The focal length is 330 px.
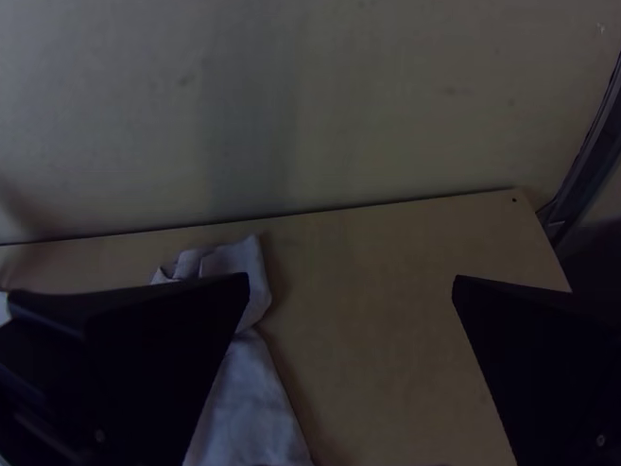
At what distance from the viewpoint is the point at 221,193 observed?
1.246 feet

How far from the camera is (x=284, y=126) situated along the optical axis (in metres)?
0.309

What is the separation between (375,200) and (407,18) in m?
0.225

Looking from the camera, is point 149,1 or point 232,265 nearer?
point 149,1

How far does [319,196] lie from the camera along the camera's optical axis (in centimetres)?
38.7

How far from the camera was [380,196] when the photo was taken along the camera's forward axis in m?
0.389

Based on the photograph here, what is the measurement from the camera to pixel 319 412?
10.29 inches

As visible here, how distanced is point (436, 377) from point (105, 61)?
16.90 inches

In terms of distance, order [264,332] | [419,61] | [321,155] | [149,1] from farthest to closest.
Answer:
1. [321,155]
2. [264,332]
3. [419,61]
4. [149,1]

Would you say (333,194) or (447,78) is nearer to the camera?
(447,78)

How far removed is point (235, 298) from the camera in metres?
0.100

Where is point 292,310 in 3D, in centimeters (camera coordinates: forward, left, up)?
(32.2, 1.9, -7.8)

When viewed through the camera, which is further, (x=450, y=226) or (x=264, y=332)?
(x=450, y=226)

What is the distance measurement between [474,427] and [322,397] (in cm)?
14.1

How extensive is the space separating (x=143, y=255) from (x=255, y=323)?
0.183 metres

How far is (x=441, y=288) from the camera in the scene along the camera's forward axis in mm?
311

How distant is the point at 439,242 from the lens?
13.44 inches

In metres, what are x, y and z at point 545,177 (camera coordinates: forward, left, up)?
(0.372, -0.335, 0.074)

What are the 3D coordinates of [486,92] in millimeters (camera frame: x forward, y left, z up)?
(271, -176, 141)

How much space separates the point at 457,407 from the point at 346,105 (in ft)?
0.993

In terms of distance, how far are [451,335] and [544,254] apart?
0.157 m

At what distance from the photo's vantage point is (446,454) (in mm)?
219

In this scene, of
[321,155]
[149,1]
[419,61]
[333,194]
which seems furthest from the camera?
[333,194]
